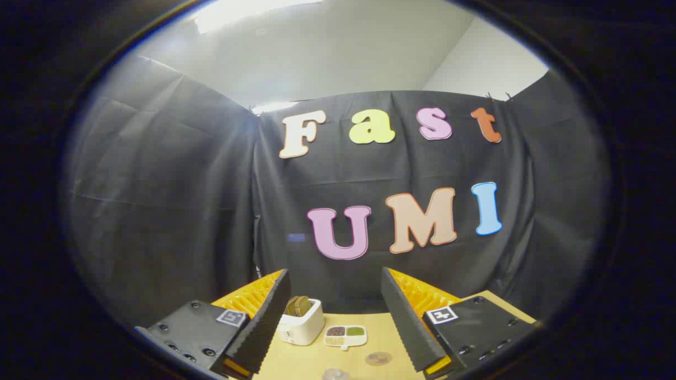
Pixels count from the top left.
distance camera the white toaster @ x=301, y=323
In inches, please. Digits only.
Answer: 15.5
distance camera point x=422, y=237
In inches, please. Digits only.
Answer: 29.4
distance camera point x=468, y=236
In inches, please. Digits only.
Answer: 28.0
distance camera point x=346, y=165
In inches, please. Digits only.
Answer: 34.3
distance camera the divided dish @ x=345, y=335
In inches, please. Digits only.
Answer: 17.6
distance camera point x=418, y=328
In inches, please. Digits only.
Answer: 2.2
